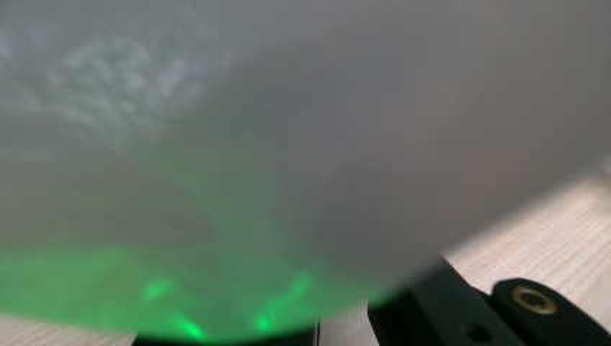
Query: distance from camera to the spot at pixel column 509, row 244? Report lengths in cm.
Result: It's roughly 11.1 cm from the lens.
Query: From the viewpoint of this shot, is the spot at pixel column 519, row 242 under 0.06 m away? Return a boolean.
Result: false
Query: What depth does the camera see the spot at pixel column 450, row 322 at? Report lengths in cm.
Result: Its depth is about 4.3 cm.
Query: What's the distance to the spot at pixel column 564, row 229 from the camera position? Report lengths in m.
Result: I'd say 0.138 m.
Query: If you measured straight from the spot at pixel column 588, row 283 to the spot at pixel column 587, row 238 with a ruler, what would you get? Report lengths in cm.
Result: The distance is about 2.3 cm.
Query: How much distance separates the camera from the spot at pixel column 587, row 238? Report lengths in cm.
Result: Its depth is about 13.7 cm.
